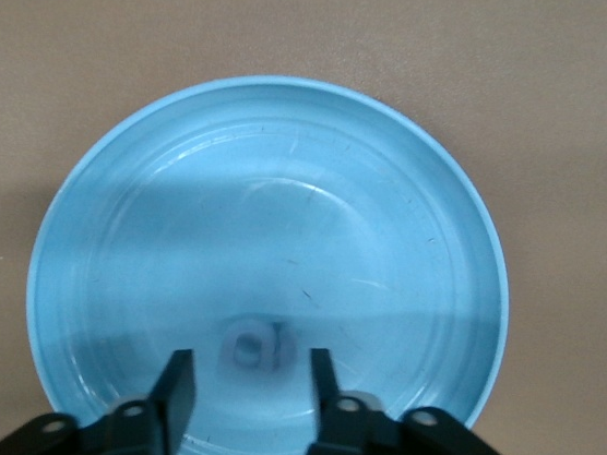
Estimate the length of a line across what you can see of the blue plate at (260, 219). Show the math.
Actual size: about 19.1 cm
Opposite edges: (30, 277), (506, 277)
Size in pixels = 506 - 30 = 476 px
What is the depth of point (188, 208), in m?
0.187
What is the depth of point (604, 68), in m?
0.181
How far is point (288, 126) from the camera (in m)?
0.175
